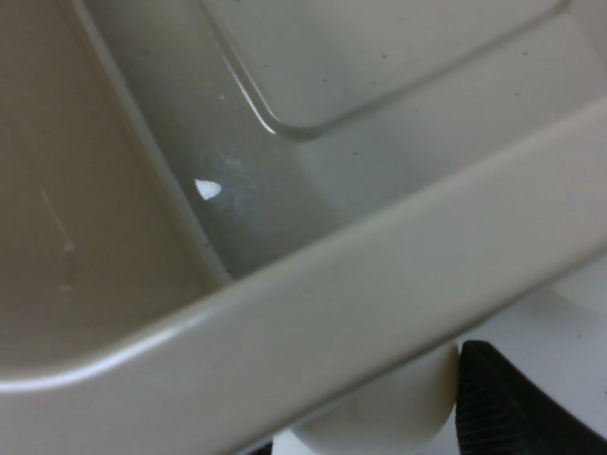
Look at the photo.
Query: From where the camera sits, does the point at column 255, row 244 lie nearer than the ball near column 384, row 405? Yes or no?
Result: no
